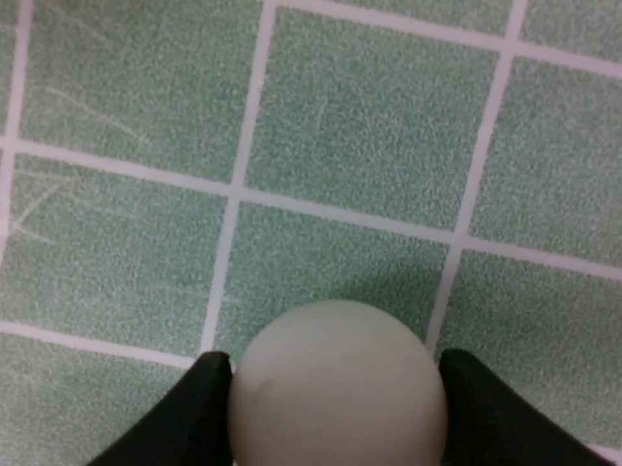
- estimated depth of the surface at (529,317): 12.6 cm
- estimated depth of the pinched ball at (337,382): 9.5 cm
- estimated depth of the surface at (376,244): 12.5 cm
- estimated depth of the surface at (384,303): 12.7 cm
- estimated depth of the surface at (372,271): 12.6 cm
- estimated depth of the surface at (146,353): 13.0 cm
